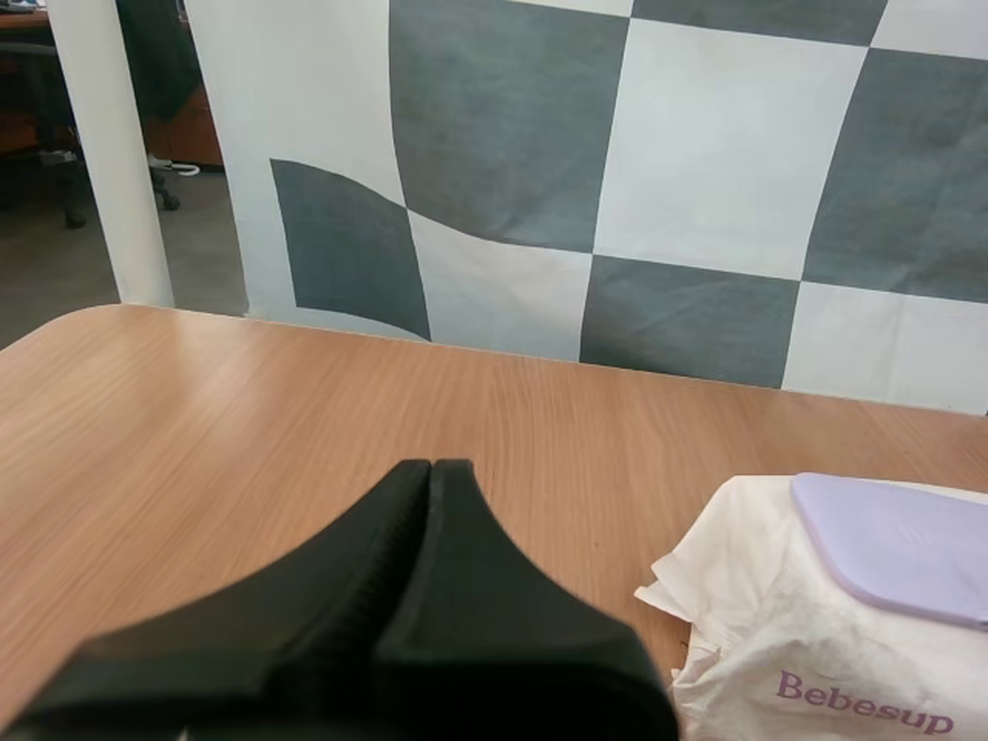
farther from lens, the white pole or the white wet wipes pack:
white pole
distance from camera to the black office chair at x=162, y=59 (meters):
2.439
